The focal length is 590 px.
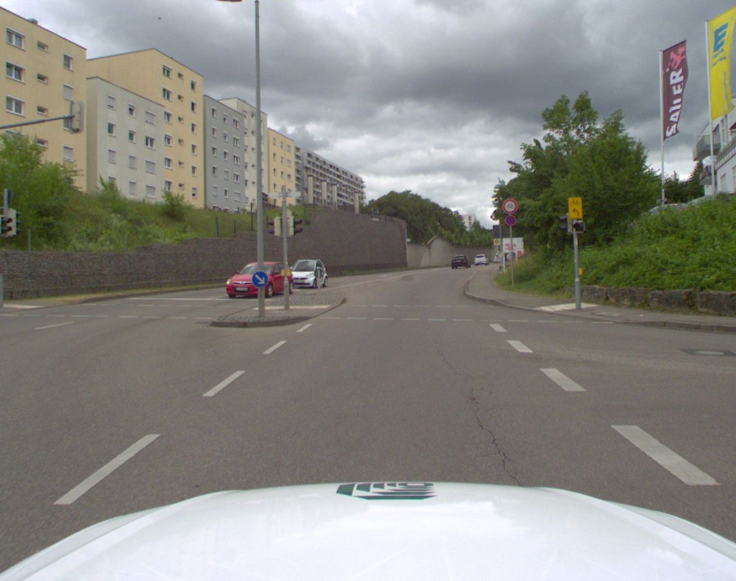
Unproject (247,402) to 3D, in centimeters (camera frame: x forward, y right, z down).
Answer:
(654, -131, 119)

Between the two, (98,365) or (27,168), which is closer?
(98,365)

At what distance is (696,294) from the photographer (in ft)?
52.4

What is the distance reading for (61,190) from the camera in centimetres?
3080

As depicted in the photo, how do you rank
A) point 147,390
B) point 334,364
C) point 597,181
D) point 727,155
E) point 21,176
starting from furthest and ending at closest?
point 727,155 > point 21,176 > point 597,181 > point 334,364 > point 147,390

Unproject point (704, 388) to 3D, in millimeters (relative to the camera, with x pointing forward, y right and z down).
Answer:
(6967, 3948, 1130)

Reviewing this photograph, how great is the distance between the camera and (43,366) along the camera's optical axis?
28.6 ft

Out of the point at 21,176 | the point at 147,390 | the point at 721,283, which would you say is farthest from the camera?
the point at 21,176

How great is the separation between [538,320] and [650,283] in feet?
16.7

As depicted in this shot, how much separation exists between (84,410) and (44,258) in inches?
815

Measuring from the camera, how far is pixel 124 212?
35000mm

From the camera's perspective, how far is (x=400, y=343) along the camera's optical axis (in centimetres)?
1084

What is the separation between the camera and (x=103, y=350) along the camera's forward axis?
399 inches

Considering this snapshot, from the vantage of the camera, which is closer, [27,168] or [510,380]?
[510,380]

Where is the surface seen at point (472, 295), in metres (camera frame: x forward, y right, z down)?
(22.62, 3.97, 0.17)

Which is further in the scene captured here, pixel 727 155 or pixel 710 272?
pixel 727 155

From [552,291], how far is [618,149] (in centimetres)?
606

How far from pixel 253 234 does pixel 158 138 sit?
1176 inches

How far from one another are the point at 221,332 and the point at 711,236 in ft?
46.4

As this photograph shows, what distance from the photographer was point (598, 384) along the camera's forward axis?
23.8 ft

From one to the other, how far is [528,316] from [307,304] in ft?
23.1

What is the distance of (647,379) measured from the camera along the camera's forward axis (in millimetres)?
7538

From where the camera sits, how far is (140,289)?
26.7 m
